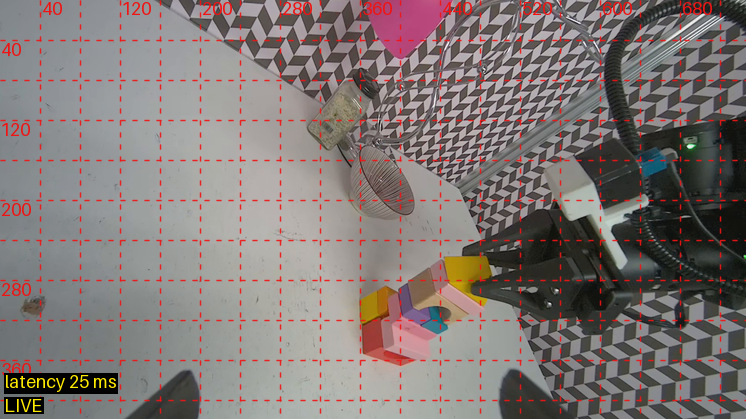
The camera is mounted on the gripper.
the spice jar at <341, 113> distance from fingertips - 402 millimetres
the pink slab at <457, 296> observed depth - 295 millimetres
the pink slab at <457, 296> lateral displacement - 110 millimetres right
